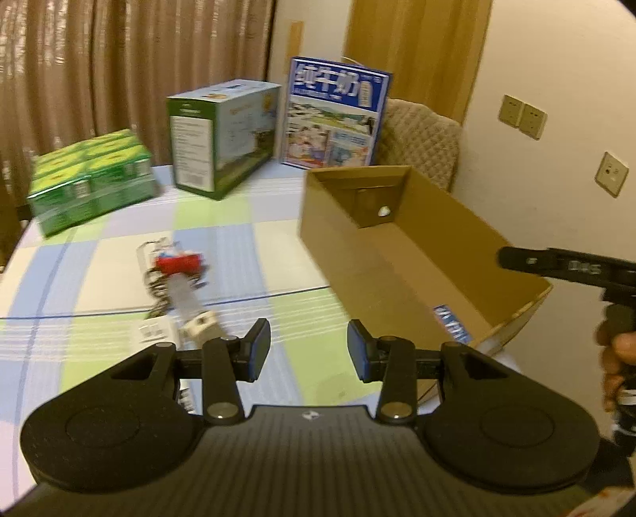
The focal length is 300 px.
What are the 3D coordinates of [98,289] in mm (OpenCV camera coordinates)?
(-316, 54, 359)

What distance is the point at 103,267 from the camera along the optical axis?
391 millimetres

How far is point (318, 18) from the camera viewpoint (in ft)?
2.317

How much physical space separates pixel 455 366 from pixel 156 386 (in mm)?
85

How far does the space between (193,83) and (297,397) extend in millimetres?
1451

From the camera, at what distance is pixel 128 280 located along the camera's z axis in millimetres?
383

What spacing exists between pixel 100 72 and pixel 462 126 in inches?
60.52

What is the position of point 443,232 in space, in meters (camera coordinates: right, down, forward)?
(0.227, -0.036, 0.472)

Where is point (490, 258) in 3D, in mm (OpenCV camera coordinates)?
(271, 8, 388)

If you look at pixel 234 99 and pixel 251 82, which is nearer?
pixel 234 99

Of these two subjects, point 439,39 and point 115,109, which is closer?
point 439,39

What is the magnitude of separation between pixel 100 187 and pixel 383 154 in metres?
0.706

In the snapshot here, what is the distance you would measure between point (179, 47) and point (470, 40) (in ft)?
3.996

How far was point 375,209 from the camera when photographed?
0.544 metres

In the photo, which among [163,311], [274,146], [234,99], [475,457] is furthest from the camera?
[274,146]

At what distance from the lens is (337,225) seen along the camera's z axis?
37.2 centimetres

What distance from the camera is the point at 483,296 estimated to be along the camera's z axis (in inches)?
16.12

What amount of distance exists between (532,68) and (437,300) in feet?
2.555

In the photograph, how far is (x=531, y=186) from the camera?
68.7cm

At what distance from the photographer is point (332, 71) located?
0.559 metres

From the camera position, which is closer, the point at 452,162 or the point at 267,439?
the point at 267,439

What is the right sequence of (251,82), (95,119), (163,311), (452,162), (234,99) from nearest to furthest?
(163,311) → (234,99) → (251,82) → (452,162) → (95,119)

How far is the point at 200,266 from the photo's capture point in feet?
1.413
